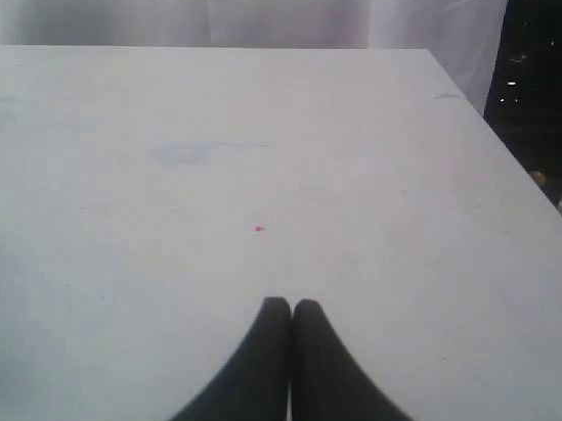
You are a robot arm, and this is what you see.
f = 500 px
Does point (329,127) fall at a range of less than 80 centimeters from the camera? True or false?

True.

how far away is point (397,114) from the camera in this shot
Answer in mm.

508 millimeters.

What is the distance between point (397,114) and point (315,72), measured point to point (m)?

0.14 meters.

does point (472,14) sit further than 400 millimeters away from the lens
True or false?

True.

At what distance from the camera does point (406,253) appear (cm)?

35 centimeters.

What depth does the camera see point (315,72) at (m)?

0.60 meters.

